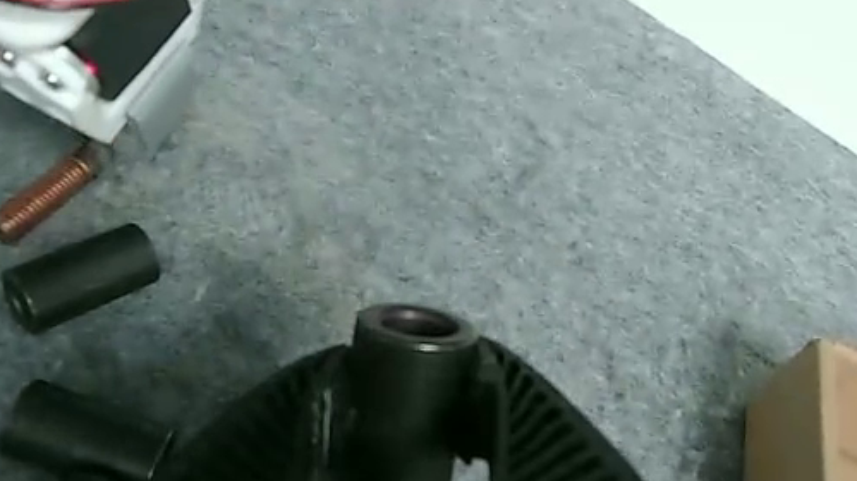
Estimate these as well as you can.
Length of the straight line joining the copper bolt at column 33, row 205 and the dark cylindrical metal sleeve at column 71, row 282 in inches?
1.2 inches
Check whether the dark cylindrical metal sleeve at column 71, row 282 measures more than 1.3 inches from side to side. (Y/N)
N
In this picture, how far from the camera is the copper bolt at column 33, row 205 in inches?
7.9 inches
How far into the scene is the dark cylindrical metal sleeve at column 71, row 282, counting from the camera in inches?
7.4 inches
